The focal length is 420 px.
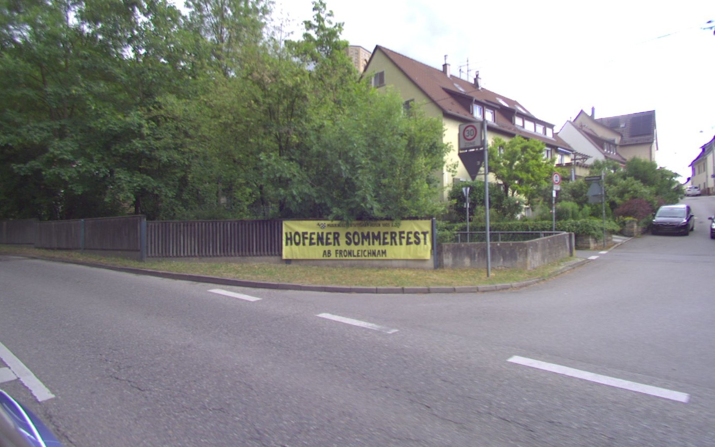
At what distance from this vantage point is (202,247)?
11.6 meters

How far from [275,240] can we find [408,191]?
3821 mm

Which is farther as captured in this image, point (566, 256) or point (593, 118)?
point (593, 118)

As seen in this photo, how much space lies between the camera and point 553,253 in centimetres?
1372

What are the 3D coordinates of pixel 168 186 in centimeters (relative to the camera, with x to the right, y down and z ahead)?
(-775, -149, 1743)

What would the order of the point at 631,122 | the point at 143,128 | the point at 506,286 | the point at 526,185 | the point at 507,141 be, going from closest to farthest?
the point at 506,286
the point at 143,128
the point at 526,185
the point at 507,141
the point at 631,122

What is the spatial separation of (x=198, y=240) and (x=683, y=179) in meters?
37.4

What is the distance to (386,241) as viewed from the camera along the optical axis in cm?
1121

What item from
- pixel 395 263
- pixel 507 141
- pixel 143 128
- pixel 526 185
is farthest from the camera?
pixel 507 141

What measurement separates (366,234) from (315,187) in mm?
1937

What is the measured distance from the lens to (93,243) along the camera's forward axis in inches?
531

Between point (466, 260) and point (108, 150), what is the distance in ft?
43.3

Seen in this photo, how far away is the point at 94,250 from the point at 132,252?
2495 millimetres

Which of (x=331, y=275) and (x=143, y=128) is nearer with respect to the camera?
(x=331, y=275)

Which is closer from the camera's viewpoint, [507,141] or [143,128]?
[143,128]

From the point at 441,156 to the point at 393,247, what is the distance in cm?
548

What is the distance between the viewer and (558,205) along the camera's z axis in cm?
2276

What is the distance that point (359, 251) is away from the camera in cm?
1127

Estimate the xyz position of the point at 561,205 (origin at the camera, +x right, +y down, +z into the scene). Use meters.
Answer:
(10.22, -0.88, 20.96)

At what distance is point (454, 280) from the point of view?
944cm

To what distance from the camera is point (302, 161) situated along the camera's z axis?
12.0 m

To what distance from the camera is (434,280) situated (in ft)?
29.5

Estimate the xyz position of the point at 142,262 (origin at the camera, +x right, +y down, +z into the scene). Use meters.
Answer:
(-5.74, 1.01, 11.42)
